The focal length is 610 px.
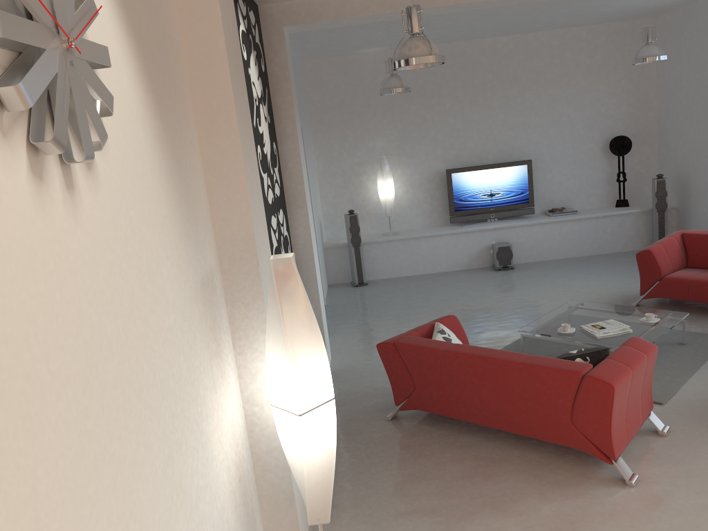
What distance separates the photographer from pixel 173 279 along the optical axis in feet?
7.78

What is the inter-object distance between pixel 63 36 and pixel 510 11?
6.84m

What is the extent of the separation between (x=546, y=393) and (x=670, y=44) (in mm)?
7499

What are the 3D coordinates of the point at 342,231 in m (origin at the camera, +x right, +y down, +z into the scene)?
(-0.19, -0.57, 10.22)

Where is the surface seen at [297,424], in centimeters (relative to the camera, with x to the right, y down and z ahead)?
(-26, 74, 286)

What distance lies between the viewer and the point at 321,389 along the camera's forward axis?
292 centimetres

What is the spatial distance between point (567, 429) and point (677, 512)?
732 millimetres

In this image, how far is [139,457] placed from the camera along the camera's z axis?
73.6 inches

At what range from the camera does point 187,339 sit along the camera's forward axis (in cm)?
245

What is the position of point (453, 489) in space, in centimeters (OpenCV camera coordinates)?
(64, 144, 394)

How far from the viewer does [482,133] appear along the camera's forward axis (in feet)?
32.4

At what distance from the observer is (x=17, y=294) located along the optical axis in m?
1.33

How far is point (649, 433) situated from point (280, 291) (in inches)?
120

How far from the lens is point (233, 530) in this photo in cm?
280

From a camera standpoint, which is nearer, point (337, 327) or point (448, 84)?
point (337, 327)

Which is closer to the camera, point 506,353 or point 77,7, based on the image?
point 77,7

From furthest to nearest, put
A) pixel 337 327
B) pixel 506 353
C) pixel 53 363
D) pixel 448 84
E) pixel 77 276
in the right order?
1. pixel 448 84
2. pixel 337 327
3. pixel 506 353
4. pixel 77 276
5. pixel 53 363

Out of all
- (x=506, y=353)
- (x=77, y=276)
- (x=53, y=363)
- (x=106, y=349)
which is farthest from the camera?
(x=506, y=353)

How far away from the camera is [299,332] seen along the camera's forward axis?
283 centimetres

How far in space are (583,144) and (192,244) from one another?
865cm

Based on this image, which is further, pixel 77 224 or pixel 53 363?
pixel 77 224

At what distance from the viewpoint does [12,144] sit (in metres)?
1.38

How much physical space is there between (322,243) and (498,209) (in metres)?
2.88
